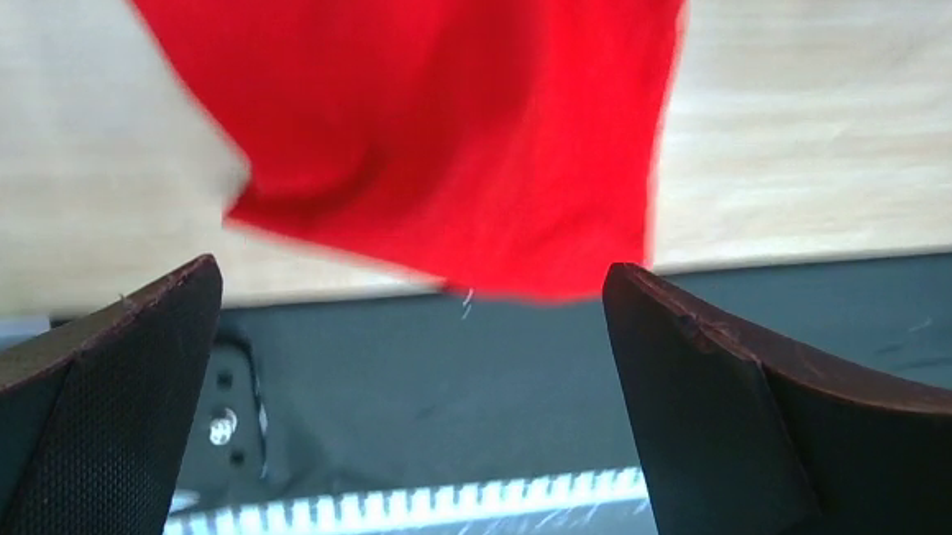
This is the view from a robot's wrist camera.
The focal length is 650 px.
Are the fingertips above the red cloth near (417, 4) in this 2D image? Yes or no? No
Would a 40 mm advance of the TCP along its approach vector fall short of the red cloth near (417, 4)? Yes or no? Yes
